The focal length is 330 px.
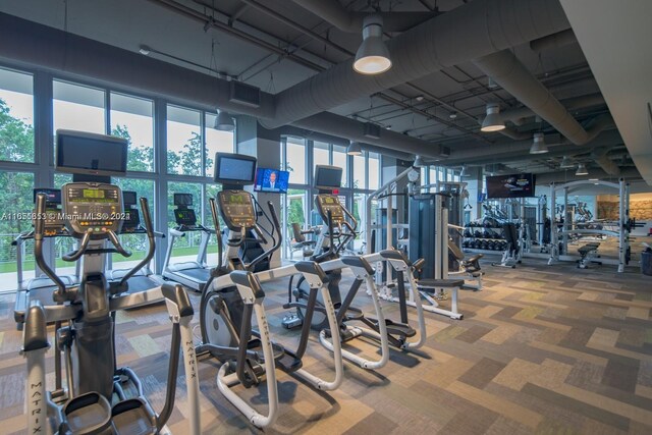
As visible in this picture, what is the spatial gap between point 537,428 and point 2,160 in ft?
24.5

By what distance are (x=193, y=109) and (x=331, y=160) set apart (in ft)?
14.0

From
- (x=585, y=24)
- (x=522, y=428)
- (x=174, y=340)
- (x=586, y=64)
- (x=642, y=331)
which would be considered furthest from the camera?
(x=586, y=64)

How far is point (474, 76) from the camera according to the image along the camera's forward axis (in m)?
6.21

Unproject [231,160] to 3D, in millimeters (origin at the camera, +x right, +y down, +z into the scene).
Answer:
(-837, -507, 2943)

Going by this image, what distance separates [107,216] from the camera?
84.5 inches

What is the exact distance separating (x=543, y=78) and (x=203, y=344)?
7128 millimetres

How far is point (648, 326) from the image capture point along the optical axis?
154 inches

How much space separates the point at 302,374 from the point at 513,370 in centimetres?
181

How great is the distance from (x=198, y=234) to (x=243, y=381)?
578 centimetres

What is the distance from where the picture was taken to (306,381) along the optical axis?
2605mm

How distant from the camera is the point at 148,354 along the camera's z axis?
3156 mm

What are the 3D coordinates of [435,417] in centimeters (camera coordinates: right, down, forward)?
(72, 132, 219)

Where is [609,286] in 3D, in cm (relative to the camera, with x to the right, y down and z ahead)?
(511, 125, 597)

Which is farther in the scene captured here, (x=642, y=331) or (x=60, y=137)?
(x=642, y=331)

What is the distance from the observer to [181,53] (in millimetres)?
5188

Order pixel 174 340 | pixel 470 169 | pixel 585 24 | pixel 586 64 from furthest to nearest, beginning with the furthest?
1. pixel 470 169
2. pixel 586 64
3. pixel 585 24
4. pixel 174 340

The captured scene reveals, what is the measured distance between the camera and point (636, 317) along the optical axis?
423cm

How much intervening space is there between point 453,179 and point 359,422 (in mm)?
15649

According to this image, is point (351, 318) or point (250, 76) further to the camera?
point (250, 76)

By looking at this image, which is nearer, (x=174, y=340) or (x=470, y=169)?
(x=174, y=340)

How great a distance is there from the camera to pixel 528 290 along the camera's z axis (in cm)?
567

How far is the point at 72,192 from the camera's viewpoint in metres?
2.09
